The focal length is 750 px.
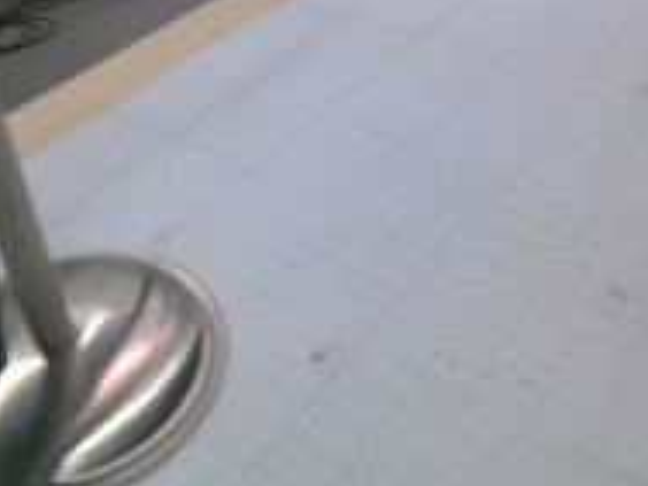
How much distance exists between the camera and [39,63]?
74.24 inches

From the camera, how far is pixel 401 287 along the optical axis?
0.372 meters

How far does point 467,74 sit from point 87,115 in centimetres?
26.4

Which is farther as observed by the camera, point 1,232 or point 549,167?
point 549,167

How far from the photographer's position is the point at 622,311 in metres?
0.356

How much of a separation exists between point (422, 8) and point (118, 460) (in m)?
0.442

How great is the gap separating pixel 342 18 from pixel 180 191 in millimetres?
241

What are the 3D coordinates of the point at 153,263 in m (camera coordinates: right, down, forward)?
(-0.088, 0.010, 0.382)

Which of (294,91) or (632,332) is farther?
(294,91)

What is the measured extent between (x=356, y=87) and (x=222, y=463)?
0.294 m

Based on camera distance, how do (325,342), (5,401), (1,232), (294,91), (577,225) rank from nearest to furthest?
(1,232) → (5,401) → (325,342) → (577,225) → (294,91)

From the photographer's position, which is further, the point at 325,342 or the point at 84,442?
the point at 325,342

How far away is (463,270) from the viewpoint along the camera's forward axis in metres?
0.379

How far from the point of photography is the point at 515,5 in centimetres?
60.3

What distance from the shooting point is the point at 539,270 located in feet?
1.239

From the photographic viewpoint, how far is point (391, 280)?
376 millimetres

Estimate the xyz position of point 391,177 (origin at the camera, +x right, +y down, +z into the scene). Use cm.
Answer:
(3.9, -3.9, 43.8)

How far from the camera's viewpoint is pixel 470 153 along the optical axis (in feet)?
1.486

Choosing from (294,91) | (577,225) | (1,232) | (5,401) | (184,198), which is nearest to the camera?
(1,232)

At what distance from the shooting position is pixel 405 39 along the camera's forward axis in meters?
0.563

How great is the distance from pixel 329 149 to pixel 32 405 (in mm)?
230

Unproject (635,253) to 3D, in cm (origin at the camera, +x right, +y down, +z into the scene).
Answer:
(15.6, 0.5, 38.6)

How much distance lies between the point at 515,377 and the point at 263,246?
0.143m
